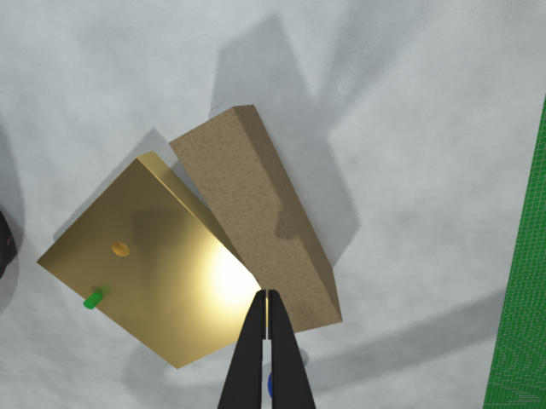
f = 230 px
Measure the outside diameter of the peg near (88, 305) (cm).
1.2
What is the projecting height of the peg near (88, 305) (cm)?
1.2
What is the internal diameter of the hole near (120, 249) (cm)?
1.8
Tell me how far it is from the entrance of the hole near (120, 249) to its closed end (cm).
0.7
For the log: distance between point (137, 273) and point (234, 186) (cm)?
17.0
